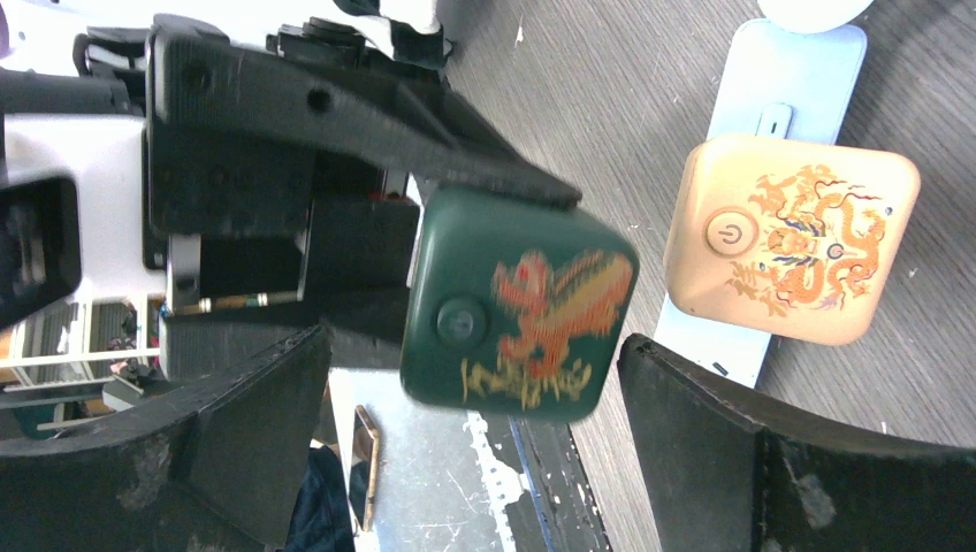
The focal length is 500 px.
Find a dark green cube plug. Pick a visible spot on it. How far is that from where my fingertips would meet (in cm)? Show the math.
Where the fingertips would meet: at (471, 342), depth ≈ 14.9 cm
Dark green cube plug: at (526, 270), depth ≈ 12.1 cm
Forward = object depth − fingertip depth = 12.1 − 14.9 = -2.8 cm
Right of the fingertips ≈ 1.4 cm
Down from the fingertips ≈ -2.1 cm
Total distance = √(forward² + right² + down²) = √((-2.8)² + 1.4² + (-2.1)²) = 3.8 cm
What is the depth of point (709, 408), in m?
0.09
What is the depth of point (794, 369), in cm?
21.3
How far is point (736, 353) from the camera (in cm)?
21.0
